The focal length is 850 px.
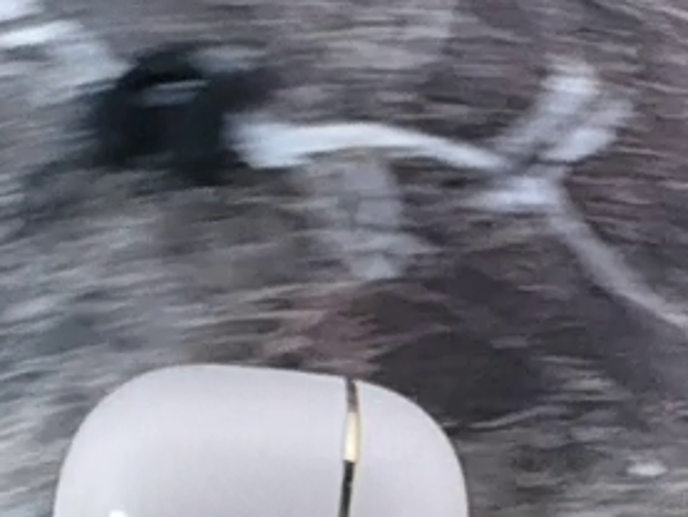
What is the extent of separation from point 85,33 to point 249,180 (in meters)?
0.038

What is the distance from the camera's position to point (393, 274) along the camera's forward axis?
147 mm

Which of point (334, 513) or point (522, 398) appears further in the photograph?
point (522, 398)

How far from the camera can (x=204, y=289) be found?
14.2cm

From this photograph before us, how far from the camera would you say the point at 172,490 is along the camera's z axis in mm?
81

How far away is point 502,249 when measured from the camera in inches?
5.88

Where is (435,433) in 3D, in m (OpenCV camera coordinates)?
(0.010, 0.019, 0.089)

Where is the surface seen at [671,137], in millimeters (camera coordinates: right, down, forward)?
(63, -21, 154)

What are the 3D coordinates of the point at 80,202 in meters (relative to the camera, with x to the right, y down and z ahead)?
(-0.044, -0.009, 0.139)

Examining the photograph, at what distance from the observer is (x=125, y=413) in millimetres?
84

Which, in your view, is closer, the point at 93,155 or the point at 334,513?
the point at 334,513

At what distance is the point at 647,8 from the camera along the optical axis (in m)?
0.153

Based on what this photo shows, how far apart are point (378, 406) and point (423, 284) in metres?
0.061

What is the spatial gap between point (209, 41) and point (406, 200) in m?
0.044

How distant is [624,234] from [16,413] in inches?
4.45

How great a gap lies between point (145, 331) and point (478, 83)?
7.2cm

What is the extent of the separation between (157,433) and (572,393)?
0.301ft

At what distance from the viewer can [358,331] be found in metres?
0.146

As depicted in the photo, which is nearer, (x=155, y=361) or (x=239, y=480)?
(x=239, y=480)

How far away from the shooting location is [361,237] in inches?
5.74

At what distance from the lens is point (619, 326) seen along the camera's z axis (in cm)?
15.3
